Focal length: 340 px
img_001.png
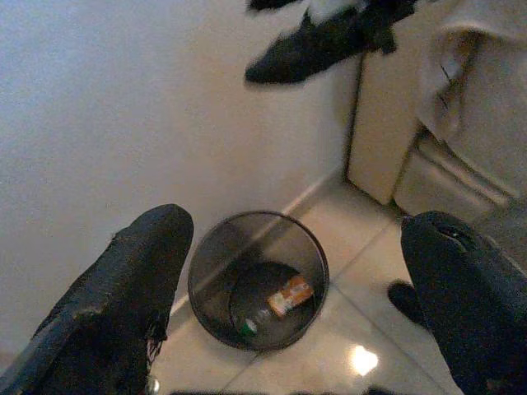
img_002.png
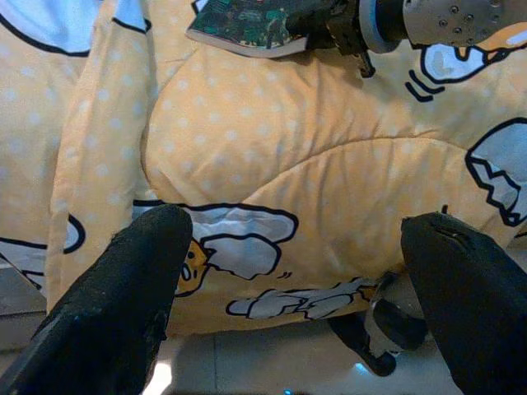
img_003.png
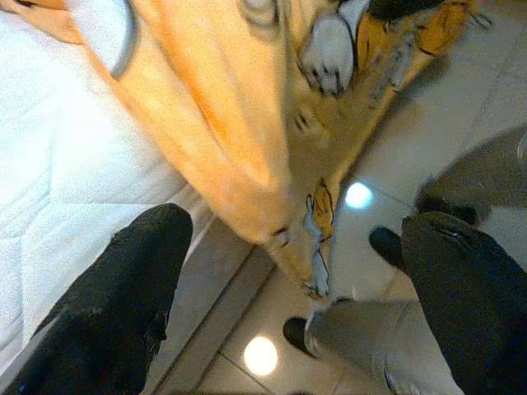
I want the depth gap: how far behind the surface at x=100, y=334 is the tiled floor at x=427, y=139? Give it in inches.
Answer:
32.2
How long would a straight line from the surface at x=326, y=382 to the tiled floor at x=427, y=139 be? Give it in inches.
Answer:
24.9
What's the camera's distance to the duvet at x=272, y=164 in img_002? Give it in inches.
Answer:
12.9
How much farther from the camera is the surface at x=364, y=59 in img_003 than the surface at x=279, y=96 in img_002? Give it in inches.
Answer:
5.5
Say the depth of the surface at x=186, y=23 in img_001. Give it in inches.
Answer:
14.2
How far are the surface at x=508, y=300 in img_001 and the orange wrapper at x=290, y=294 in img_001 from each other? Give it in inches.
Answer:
28.7
